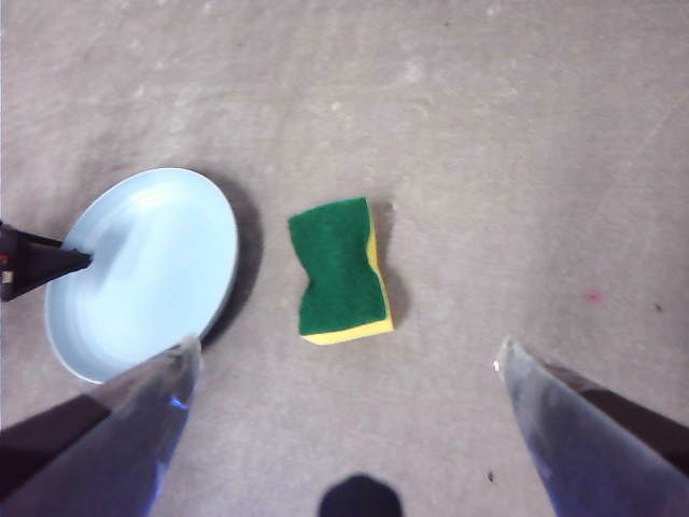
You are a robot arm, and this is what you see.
Q: which of the point at [498, 250] and the point at [307, 17] does the camera see from farther away
A: The point at [307, 17] is the more distant one.
Q: Say which is nearer to the lens: the point at [36, 229] or the point at [582, 474].
A: The point at [582, 474] is closest.
Q: What depth does the camera see the point at [292, 471] at? Roughly is fine.
A: It's roughly 0.35m from the lens.
